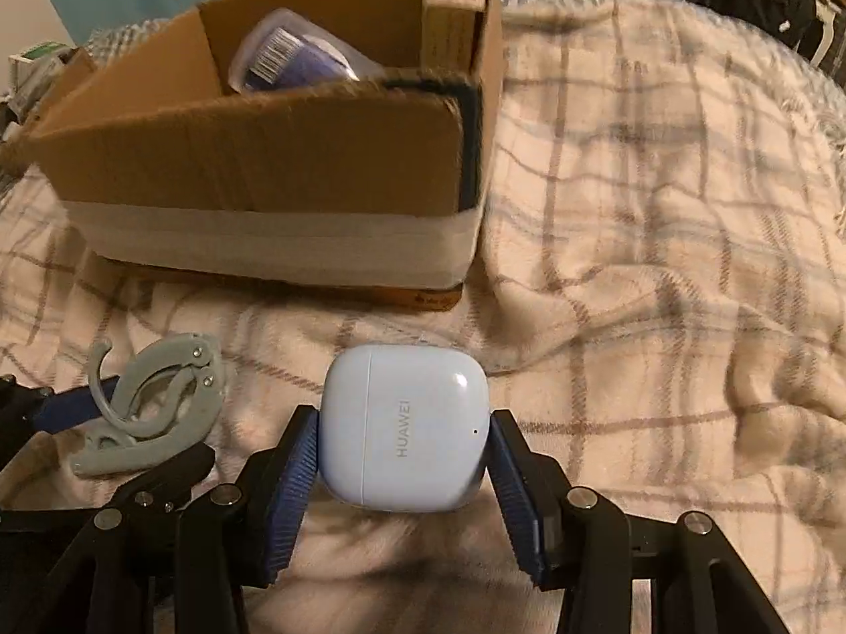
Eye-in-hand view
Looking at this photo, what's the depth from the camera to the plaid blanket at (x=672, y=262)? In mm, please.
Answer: About 167 mm from the camera.
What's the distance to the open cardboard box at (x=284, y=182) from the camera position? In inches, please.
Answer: 5.0 in.
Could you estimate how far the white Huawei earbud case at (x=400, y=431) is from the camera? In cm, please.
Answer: Around 10.7 cm.
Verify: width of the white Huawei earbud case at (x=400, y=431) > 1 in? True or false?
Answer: True
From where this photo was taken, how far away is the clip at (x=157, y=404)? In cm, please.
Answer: I'd estimate 17.0 cm.
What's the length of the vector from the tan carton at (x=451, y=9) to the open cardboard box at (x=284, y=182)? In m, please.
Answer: 0.124 m or so.
